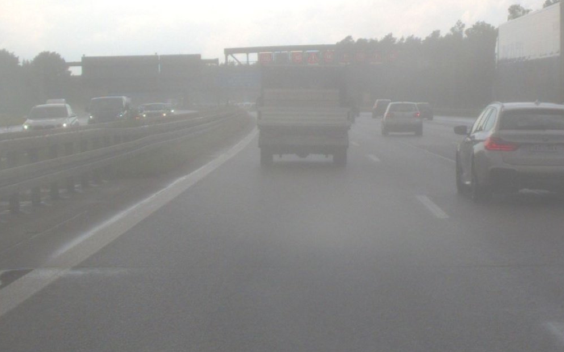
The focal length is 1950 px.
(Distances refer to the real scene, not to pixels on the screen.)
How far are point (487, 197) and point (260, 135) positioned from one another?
16.2m

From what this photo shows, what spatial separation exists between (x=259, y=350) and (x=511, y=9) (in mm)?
37074

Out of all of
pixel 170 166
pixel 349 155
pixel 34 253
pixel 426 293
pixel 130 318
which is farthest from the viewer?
pixel 349 155

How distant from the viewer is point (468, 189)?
26.2 meters

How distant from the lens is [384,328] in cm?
1297

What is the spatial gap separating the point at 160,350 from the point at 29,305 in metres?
2.65

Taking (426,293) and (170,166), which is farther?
(170,166)

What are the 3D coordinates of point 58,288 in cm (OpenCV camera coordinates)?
(-178, 89, 1556)

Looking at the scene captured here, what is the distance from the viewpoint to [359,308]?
1387 cm

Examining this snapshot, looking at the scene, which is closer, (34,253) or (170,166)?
(34,253)

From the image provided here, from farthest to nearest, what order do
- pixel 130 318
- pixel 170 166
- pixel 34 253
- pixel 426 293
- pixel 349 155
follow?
pixel 349 155 > pixel 170 166 > pixel 34 253 > pixel 426 293 > pixel 130 318

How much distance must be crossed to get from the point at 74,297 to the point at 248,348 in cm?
316

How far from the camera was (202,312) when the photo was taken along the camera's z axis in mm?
13962

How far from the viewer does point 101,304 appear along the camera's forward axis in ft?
46.9

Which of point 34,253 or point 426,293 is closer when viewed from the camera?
point 426,293

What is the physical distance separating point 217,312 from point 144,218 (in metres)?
10.6

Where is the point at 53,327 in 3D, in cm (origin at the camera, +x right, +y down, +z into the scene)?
(-151, 99, 1292)

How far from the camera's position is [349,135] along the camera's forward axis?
41670mm

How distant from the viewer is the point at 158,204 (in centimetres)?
2715

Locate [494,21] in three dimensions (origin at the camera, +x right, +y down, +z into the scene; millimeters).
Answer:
(5273, -3819, 48177)

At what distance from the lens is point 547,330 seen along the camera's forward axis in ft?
41.5

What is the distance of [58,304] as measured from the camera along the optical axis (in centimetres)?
1461

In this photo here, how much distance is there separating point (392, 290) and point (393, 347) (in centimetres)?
332
